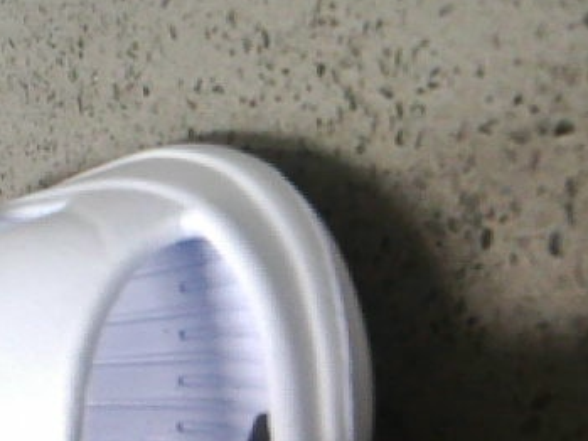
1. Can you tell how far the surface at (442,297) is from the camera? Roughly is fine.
around 0.12 metres
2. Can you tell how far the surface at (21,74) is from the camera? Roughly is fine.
around 0.22 metres
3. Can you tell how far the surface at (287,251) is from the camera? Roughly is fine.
around 0.11 metres
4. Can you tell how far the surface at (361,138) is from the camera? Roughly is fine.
around 0.13 metres
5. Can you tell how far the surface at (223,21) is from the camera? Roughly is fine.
around 0.16 metres
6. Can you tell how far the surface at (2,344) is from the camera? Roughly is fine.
around 0.12 metres
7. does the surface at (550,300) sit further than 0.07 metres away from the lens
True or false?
true
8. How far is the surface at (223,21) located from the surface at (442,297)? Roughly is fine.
around 0.07 metres
